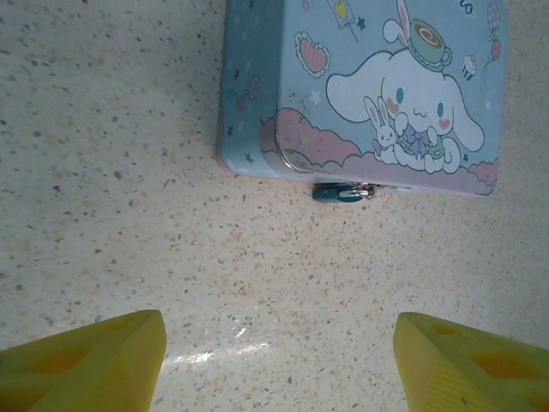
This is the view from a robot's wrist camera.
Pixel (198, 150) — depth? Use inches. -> 7.6
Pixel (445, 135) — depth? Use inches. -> 7.6
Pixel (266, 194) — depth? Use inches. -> 8.6
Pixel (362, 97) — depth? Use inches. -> 6.2
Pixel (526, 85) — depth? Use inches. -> 15.4
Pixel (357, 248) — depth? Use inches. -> 10.2
